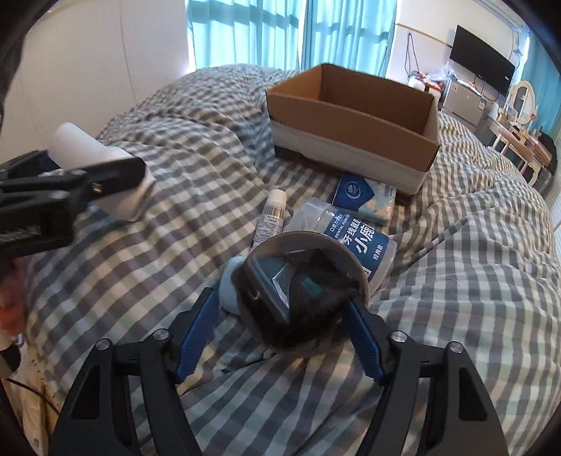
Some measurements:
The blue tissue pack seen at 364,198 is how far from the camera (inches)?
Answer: The blue tissue pack seen at 364,198 is at a depth of 9.5 in.
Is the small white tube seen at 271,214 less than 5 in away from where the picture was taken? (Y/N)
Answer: N.
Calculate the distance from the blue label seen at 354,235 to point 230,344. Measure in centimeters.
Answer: Between the blue label seen at 354,235 and point 230,344, the distance is 13.0 cm.
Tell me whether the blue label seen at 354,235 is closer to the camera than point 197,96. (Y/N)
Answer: Y.
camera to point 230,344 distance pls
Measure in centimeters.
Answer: Point 230,344 is at a depth of 15.3 cm.
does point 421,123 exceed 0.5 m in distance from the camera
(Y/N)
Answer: N.
